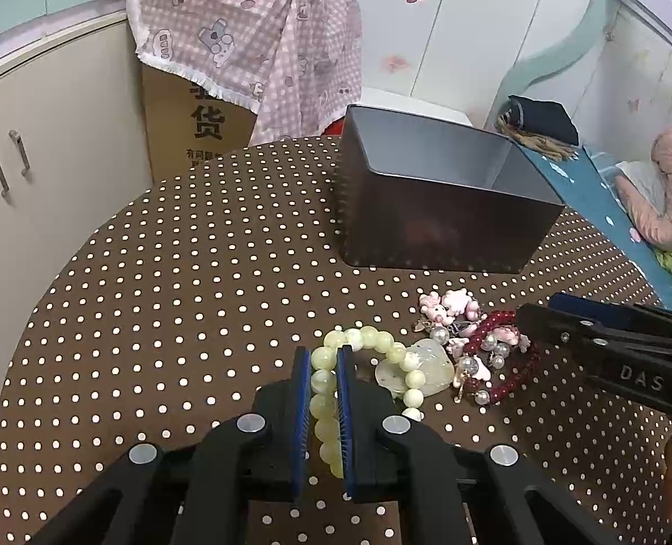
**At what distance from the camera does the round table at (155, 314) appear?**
about 6.7 inches

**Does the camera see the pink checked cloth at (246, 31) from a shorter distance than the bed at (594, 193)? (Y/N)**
Y

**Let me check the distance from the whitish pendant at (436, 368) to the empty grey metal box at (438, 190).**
about 3.7 inches

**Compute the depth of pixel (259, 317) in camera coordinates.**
about 7.1 inches

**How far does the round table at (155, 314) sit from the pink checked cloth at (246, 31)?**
about 28.6 inches

